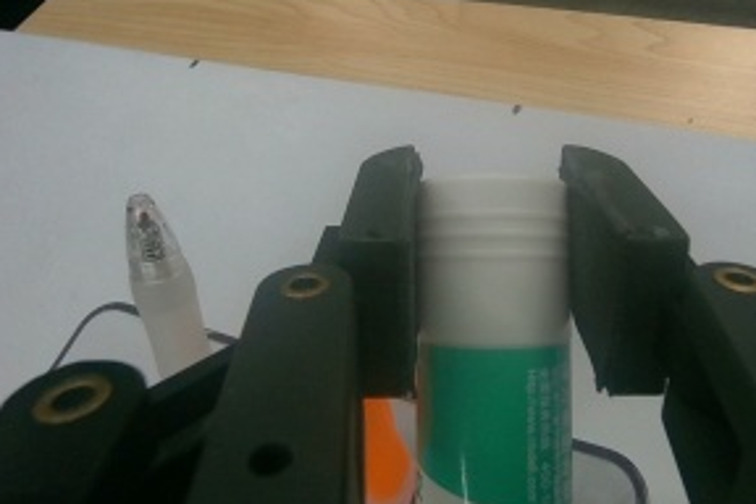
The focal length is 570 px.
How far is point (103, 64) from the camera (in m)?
0.355
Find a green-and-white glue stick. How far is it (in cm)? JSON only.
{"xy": [494, 389], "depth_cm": 8.6}
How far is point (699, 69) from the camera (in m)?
0.313
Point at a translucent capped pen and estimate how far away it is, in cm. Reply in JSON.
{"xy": [161, 279], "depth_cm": 10.7}
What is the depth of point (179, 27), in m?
0.400
